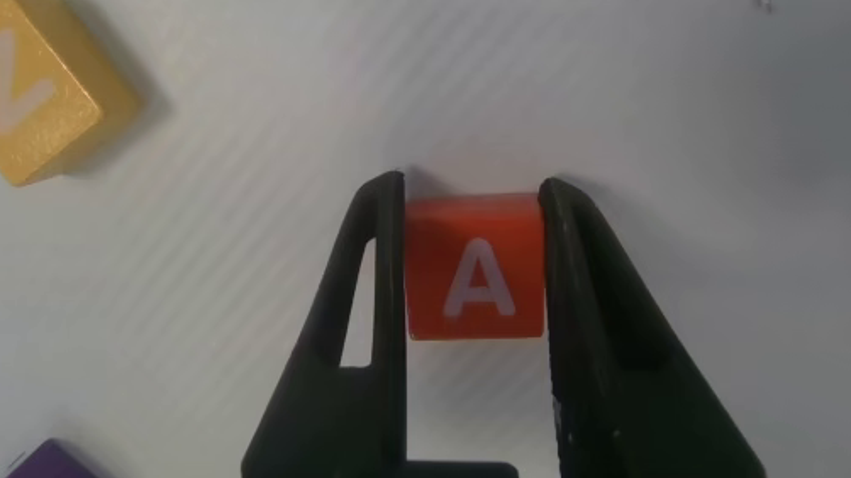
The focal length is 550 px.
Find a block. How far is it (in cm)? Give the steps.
Position in the image: (475, 268)
Edges: (473, 195), (476, 337)
Apparent size = √((476 - 473)² + (337 - 195)²) = 142 px
True size ≈ 3.2 cm
Distance = focal length × true size / apparent size = 550 × 3.2 / 142 = 12.4 cm
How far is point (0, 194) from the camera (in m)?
0.134
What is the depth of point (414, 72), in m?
0.122
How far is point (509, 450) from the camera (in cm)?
14.9
